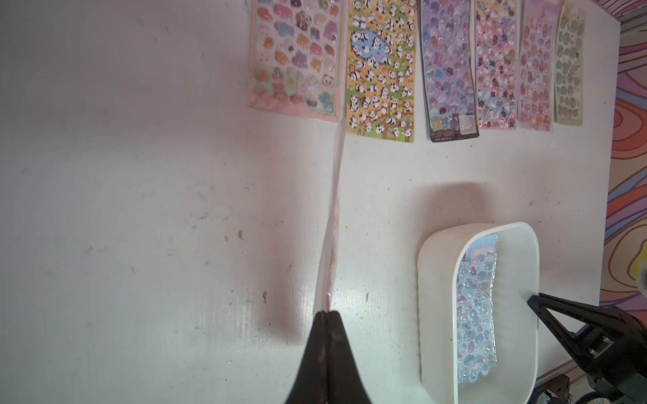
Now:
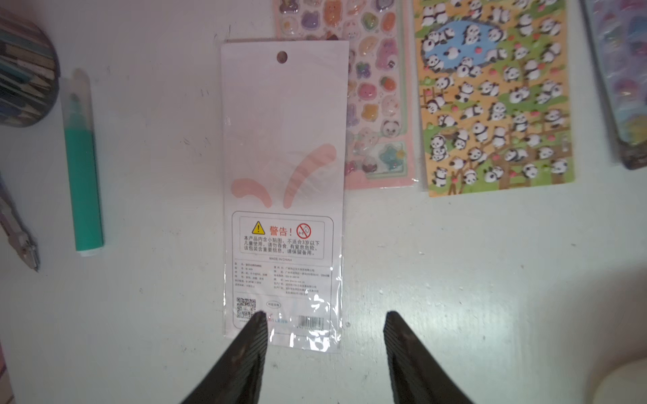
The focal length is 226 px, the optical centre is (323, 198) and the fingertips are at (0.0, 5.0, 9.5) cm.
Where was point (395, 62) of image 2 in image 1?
[335, 38]
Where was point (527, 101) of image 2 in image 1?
[397, 93]
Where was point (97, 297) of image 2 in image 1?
out of view
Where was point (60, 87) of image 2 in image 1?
out of view
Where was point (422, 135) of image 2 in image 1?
[346, 92]
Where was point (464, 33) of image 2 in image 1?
[373, 40]
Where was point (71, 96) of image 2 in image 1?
out of view
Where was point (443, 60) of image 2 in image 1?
[361, 51]
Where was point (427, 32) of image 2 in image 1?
[354, 29]
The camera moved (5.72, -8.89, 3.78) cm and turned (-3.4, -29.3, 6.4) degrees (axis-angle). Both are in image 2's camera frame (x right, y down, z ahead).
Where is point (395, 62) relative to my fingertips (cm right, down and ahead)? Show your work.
Match in image 1: (335, 38)
Lens distortion: small, but non-square pixels can throw off triangulation
Estimated depth ≈ 16.0 cm
Right of the camera ≈ 5.1 cm
Down from the camera ≈ -9.1 cm
From the fingertips = (right, down, depth) - fingertips = (5.1, -9.1, 16.0) - (0.0, 5.0, 9.5) = (5.1, -14.1, 6.5) cm
Between the fingers? no
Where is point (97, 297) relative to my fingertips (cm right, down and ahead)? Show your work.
Match in image 1: out of view, so can't triangulate
Estimated depth ≈ 20.5 cm
Right of the camera ≈ -20.6 cm
Down from the camera ≈ 8.4 cm
From the fingertips = (right, down, depth) - fingertips = (-20.6, 8.4, 20.5) - (0.0, 5.0, 9.5) = (-20.6, 3.4, 11.0) cm
Between the fingers? no
